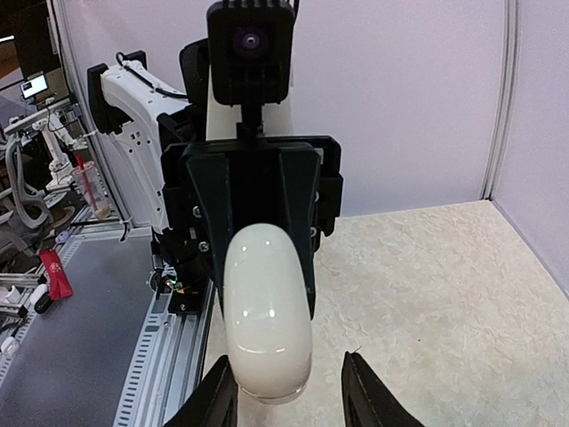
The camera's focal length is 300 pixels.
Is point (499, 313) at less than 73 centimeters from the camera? yes
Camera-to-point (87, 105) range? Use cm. around 58.5 centimeters
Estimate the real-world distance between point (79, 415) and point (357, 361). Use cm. around 54.4 centimeters
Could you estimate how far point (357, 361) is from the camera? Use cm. around 8.2 centimeters
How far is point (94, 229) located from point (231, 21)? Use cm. around 92.0 centimeters
